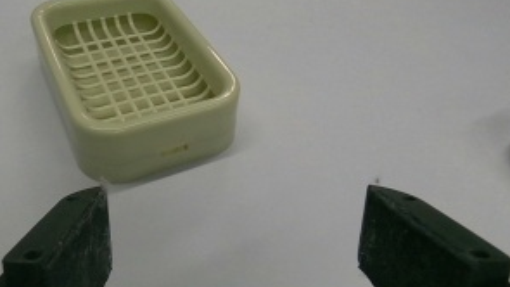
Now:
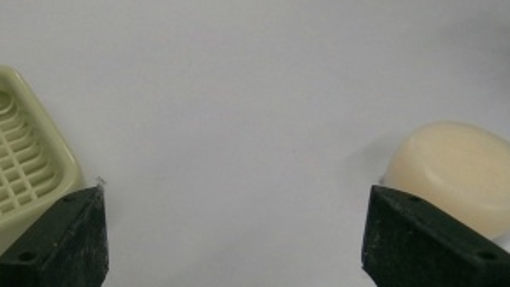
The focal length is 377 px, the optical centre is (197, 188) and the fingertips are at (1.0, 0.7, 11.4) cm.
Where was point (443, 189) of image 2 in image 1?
out of view
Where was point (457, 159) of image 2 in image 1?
out of view
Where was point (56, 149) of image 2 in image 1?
[211, 66]
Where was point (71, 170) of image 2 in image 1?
[230, 84]
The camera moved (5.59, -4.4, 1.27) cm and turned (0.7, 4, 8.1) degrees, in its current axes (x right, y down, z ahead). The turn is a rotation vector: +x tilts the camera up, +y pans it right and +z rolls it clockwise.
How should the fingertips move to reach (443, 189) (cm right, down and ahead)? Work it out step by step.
In image 1: out of view, so can't triangulate
Depth by eye ≈ 17.8 cm
Right of the camera = (x − centre x) × depth ÷ focal length = (443 − 197) × 17.8 ÷ 377 = 11.6 cm
Down from the camera = (y − centre y) × depth ÷ focal length = (189 − 188) × 17.8 ÷ 377 = 0.0 cm
Offset = (right, down, depth) − fingertips = (11.6, 0.0, 17.8) − (1.0, 0.7, 11.4) = (10.6, -0.7, 6.4) cm
Between the fingers? no
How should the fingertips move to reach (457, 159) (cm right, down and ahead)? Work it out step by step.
In image 1: out of view, so can't triangulate
Depth by eye ≈ 18.8 cm
Right of the camera = (x − centre x) × depth ÷ focal length = (457 − 197) × 18.8 ÷ 377 = 13.0 cm
Down from the camera = (y − centre y) × depth ÷ focal length = (159 − 188) × 18.8 ÷ 377 = -1.4 cm
Offset = (right, down, depth) − fingertips = (13.0, -1.4, 18.8) − (1.0, 0.7, 11.4) = (12.0, -2.1, 7.4) cm
Between the fingers? no
